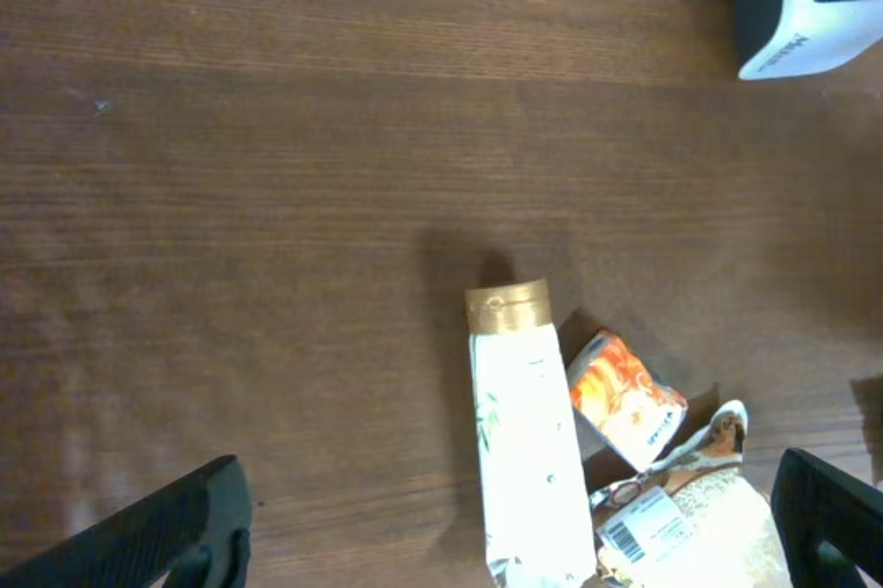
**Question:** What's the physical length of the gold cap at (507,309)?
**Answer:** roughly 0.044 metres

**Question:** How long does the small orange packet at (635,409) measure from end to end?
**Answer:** roughly 0.079 metres

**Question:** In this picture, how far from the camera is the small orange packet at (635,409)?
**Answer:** roughly 0.325 metres

